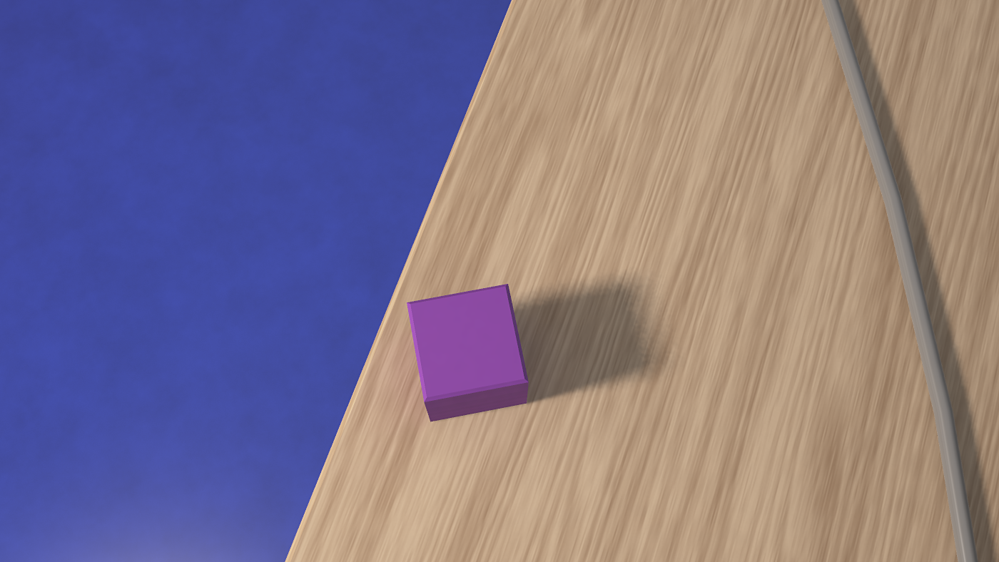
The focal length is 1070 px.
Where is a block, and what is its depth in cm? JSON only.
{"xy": [468, 352], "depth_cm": 30.9}
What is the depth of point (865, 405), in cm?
33.4
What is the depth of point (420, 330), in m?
0.311
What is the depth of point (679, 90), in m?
0.370
